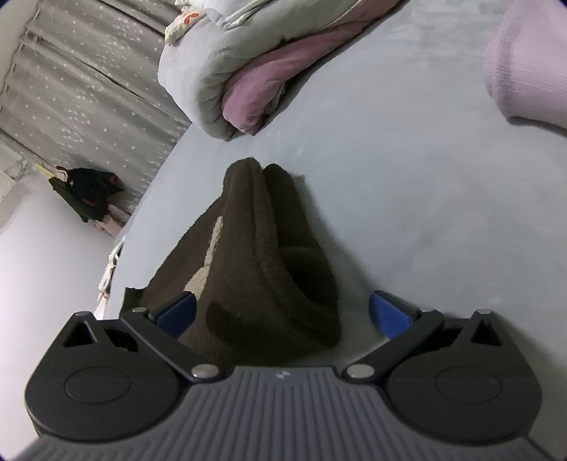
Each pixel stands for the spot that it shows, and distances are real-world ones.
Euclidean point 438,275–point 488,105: 11.9 cm
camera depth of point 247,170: 20.2 cm
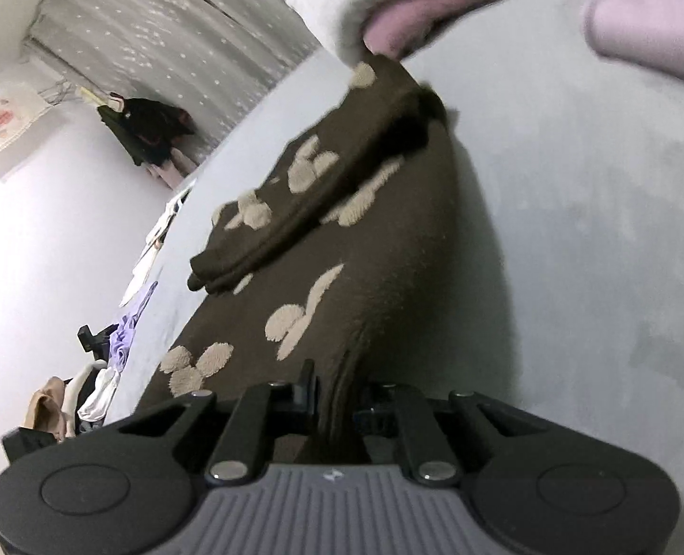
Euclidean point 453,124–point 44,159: 285.4 cm
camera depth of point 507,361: 15.0 cm
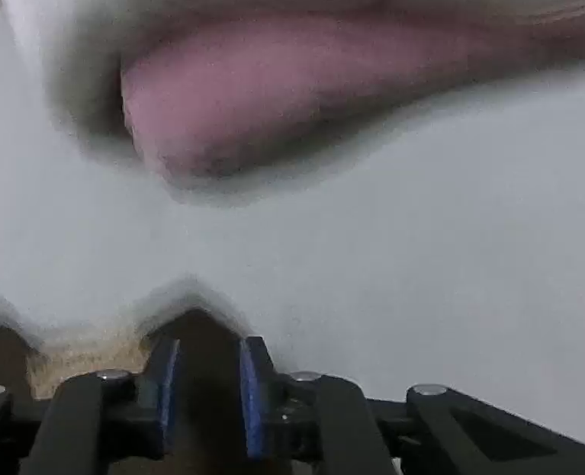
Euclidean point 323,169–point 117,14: 15.5 cm
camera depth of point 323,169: 29.1 cm
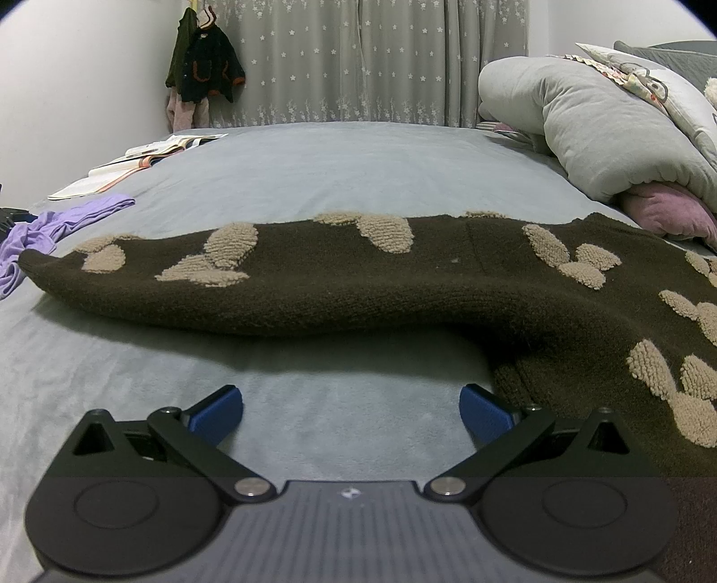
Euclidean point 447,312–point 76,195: 94.7 cm
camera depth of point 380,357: 16.3 cm
